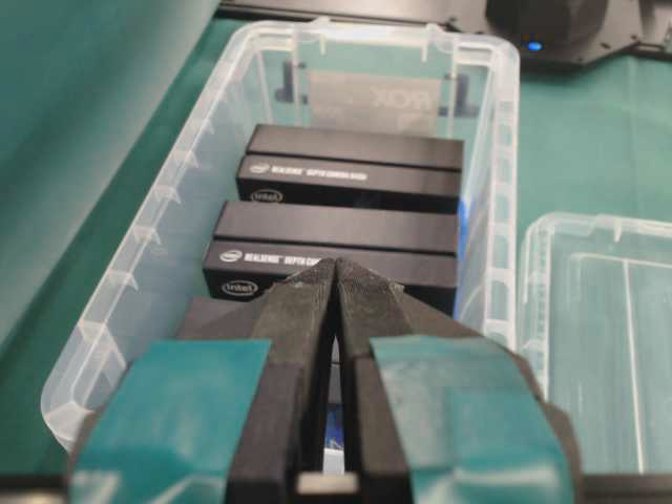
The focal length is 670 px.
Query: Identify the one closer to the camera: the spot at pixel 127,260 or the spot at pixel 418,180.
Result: the spot at pixel 127,260
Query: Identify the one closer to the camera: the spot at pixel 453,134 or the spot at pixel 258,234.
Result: the spot at pixel 258,234
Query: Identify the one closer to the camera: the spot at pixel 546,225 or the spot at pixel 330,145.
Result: the spot at pixel 330,145
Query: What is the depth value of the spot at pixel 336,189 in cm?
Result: 42 centimetres
